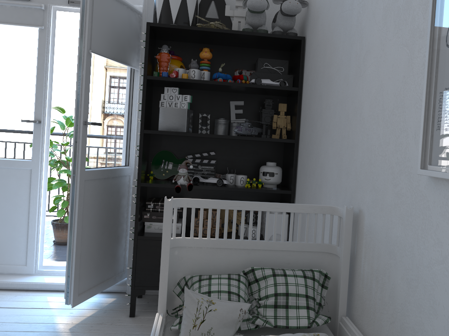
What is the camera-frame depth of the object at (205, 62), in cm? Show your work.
Edge pixels: (206, 47), (205, 80)
Actual size across the line of sight ≈ 19.6 cm
Apparent size = √((206 − 205)² + (80 − 47)²) = 33 px
Focal length ≈ 430 px
Depth = focal length × actual size ÷ apparent size = 430 × 19.6 ÷ 33 = 255.4 cm
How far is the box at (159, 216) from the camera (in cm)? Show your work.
Edge pixels: (142, 217), (182, 216)
Actual size across the line of sight ≈ 24.3 cm
Apparent size = √((182 − 142)² + (217 − 216)²) = 40 px
Depth = focal length × actual size ÷ apparent size = 430 × 24.3 ÷ 40 = 261.2 cm
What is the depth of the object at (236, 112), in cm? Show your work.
Edge pixels: (237, 101), (237, 122)
Actual size across the line of sight ≈ 13.8 cm
Apparent size = 122 − 101 = 21 px
Depth = focal length × actual size ÷ apparent size = 430 × 13.8 ÷ 21 = 282.6 cm
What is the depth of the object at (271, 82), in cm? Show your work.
Edge pixels: (250, 81), (288, 83)
Actual size across the line of sight ≈ 22.8 cm
Apparent size = √((288 − 250)² + (83 − 81)²) = 38 px
Depth = focal length × actual size ÷ apparent size = 430 × 22.8 ÷ 38 = 258.0 cm
